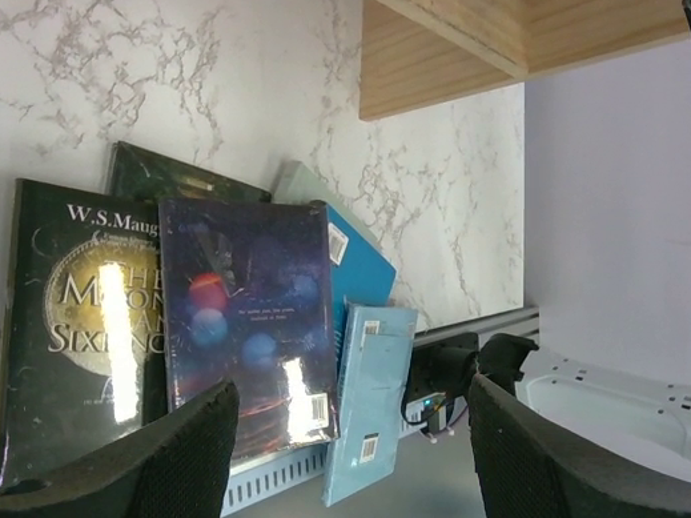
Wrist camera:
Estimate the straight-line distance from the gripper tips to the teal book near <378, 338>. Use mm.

436 mm

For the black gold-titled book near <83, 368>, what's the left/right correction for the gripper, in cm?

left: 20.5 cm

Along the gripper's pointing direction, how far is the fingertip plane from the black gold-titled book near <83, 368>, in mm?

141 mm

